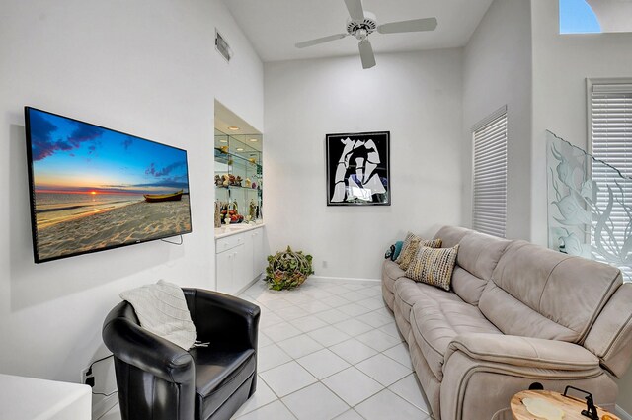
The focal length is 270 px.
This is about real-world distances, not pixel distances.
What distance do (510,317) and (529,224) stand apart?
109cm

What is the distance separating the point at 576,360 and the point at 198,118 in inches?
129

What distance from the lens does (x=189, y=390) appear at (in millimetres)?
1266

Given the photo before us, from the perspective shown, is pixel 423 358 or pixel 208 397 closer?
pixel 208 397

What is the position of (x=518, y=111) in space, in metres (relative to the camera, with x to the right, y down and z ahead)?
(1.99, -0.97, 2.68)

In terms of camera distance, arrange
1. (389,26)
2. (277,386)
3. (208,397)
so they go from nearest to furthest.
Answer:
(208,397) → (277,386) → (389,26)

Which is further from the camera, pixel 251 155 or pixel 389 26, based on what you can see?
pixel 251 155

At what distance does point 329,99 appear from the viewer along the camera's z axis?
4.54 meters

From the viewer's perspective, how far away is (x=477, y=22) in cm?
361

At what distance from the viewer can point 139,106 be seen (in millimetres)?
2008

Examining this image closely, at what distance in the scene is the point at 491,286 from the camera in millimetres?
2258

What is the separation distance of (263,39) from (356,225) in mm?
3166

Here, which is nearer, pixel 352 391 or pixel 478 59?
pixel 352 391

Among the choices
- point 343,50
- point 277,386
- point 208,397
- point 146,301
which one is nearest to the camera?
point 208,397

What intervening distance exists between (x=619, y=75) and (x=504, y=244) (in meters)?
1.71

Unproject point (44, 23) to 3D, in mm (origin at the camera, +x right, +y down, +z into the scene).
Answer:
(-1360, -937, 1372)

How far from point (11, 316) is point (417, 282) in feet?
10.1

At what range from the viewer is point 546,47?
7.97 ft

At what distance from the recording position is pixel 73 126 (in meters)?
1.46

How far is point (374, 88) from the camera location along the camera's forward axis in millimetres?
4422

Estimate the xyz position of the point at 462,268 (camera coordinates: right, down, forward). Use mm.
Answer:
(1515, 602, 2824)

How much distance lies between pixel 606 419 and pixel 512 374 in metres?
0.30

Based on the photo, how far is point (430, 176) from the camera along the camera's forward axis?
14.2 feet
